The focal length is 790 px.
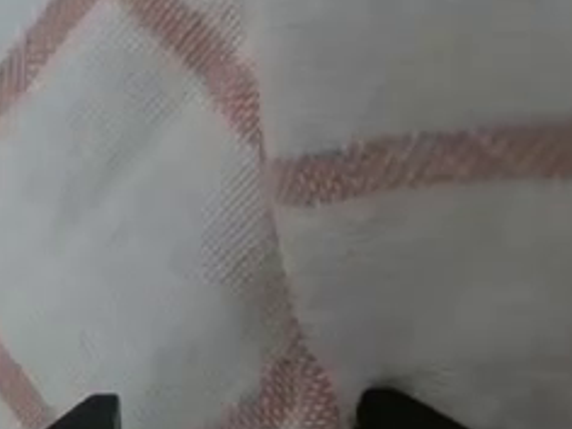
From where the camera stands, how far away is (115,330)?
0.113 metres

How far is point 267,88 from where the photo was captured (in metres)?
0.107

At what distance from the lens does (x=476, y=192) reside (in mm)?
101

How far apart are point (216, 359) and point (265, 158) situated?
0.029 meters

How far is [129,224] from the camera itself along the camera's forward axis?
0.113 metres

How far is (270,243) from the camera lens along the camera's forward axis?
0.352 feet

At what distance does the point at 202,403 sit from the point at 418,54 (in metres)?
0.055

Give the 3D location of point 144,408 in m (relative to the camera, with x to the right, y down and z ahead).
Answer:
(-0.021, 0.029, 0.112)

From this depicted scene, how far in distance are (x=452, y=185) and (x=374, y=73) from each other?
0.056 ft

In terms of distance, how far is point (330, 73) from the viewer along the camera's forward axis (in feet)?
0.341

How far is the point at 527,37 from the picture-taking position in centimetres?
9.9

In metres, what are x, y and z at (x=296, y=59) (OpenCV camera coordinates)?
(0.001, -0.020, 0.105)

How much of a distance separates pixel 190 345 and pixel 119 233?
0.063 feet

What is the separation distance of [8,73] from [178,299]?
0.042 metres

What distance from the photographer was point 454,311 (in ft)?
0.335

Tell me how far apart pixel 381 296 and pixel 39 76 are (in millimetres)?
58

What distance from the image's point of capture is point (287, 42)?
0.345 ft

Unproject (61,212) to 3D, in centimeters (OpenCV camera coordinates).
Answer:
(-3.4, 0.0, 11.5)
